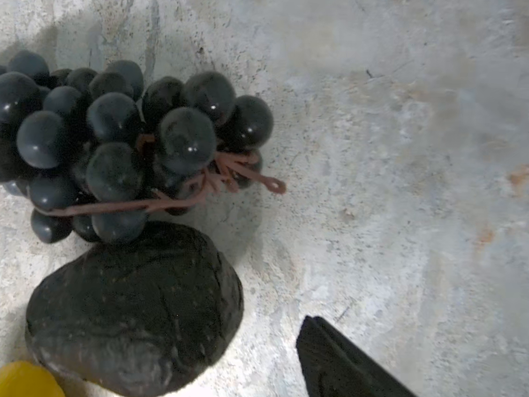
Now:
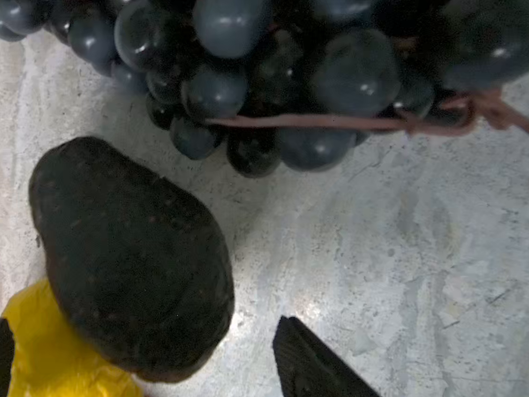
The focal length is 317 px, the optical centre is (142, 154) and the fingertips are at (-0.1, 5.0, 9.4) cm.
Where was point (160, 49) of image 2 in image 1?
[6, 170]
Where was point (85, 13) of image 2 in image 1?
out of view
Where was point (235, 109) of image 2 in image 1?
[69, 200]
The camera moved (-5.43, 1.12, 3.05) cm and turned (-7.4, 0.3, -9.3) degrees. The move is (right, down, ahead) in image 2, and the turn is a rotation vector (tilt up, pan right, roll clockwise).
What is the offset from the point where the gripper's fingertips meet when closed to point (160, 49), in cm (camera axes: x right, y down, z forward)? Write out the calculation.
Match in image 1: (6, 170)
Lens distortion: small
With the camera's turn undone = (6, 170) rotated by (7.4, -0.3, 9.3) degrees = (6, 107)
Parallax in x = 6 - 160 = -154 px
Pixels from centre = 6 - 142 = -136 px
Depth = (focal length × move right - pixels from centre × move ahead) / parallax = (317 × (-5.43) - (-136) × 3.05) / (-154) = (-1721.31 - (-414.8)) / (-154) = -1306.51 / (-154) = 8.5 cm
Right of the camera ≈ 0.5 cm
Down from the camera ≈ -2.6 cm
From the fingertips = (right, down, depth) - fingertips = (0.5, -2.6, 8.5) - (-0.1, 5.0, 9.4) = (0.6, -7.6, -0.9) cm
Between the fingers? no
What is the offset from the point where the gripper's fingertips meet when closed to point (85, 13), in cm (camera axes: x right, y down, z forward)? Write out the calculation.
Match in image 1: out of view, so can't triangulate
Estimated depth ≈ 10.2 cm
Right of the camera ≈ -1.9 cm
Down from the camera ≈ -4.3 cm
From the fingertips = (right, down, depth) - fingertips = (-1.9, -4.3, 10.2) - (-0.1, 5.0, 9.4) = (-1.8, -9.3, 0.8) cm
Between the fingers? no
